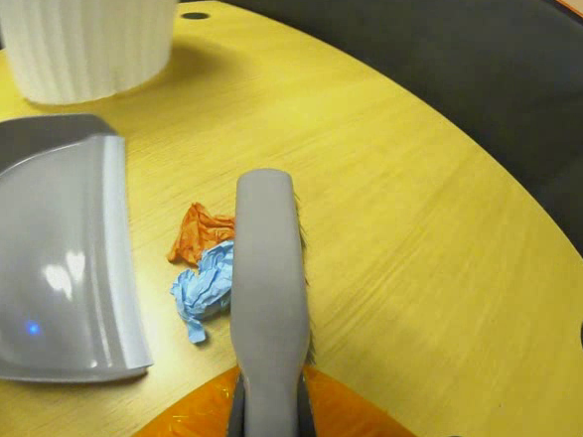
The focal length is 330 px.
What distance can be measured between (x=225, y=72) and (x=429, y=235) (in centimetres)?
30.5

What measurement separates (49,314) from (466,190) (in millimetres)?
413

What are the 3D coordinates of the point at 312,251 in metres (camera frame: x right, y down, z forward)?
(0.016, 0.027, 0.242)

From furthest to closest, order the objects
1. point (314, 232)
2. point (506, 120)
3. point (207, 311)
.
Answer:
point (506, 120), point (314, 232), point (207, 311)

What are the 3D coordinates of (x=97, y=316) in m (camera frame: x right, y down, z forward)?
(-0.123, 0.067, 0.172)

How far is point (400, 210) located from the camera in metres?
0.291

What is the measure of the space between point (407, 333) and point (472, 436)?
123 mm

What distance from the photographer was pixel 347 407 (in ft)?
0.313

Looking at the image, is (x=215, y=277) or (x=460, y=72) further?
(x=460, y=72)

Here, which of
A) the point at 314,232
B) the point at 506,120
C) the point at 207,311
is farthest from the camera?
the point at 506,120

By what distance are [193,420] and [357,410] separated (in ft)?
0.187

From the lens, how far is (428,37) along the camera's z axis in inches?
14.40

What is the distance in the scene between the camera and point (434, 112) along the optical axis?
16.53 inches

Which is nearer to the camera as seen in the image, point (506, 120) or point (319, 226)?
point (319, 226)

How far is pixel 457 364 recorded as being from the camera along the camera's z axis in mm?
211

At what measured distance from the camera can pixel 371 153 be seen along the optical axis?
324mm

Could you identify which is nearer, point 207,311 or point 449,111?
point 207,311

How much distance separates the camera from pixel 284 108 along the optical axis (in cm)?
33.4

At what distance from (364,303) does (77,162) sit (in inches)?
10.37

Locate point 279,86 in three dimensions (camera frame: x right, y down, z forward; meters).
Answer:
(-0.010, -0.177, 0.358)

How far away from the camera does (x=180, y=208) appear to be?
0.238 meters

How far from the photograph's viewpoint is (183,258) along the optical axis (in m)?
0.207

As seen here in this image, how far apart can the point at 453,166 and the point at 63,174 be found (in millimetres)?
402
